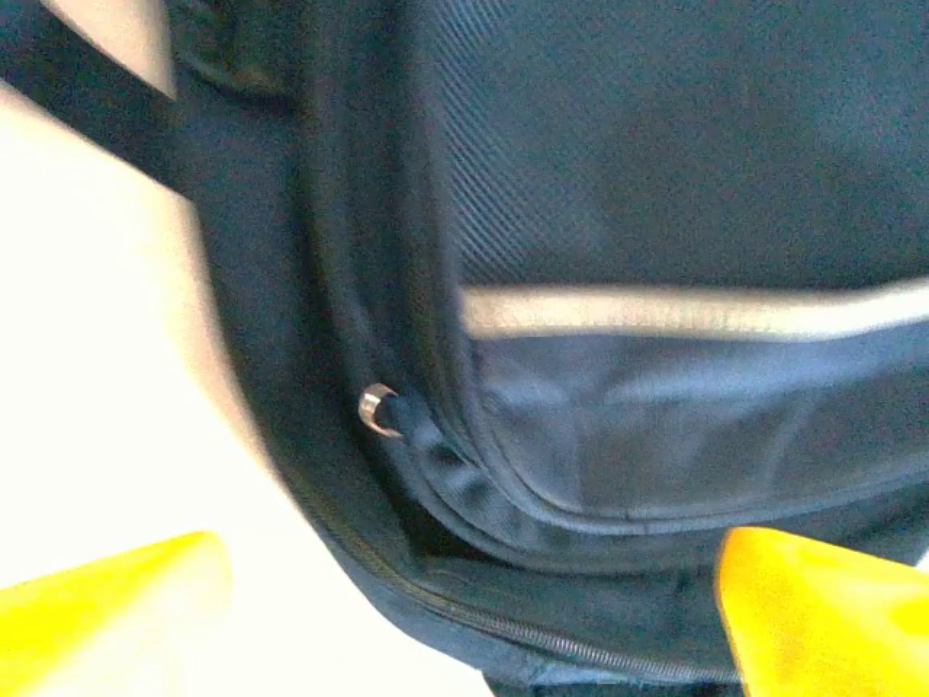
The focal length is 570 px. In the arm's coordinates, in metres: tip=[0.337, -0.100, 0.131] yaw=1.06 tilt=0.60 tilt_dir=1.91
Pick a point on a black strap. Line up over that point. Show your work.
Black strap: at (50, 61)
Spot straight below the gripper: (370, 473)
Gap right in the picture: about -0.080 m
Gap up in the picture: about 0.117 m
Picture right, in the arm's axes = (cos(yaw), sin(yaw)) = (cos(1.06), sin(1.06)) = (0.489, 0.872)
Picture up, in the arm's axes = (-sin(yaw), cos(yaw)) = (-0.872, 0.489)
Move = gap right * picture right + gap up * picture up = -0.080 * (0.489, 0.872) + 0.117 * (-0.872, 0.489) = (-0.141, -0.013) m
New position = tip + move = (0.337, -0.100) + (-0.141, -0.013) = (0.196, -0.113) m
Length of the move = sqrt((-0.141)^2 + (-0.013)^2) = 0.142 m
Lined up before moving (within 0.02 m)? 0.142 >= 0.02, so no
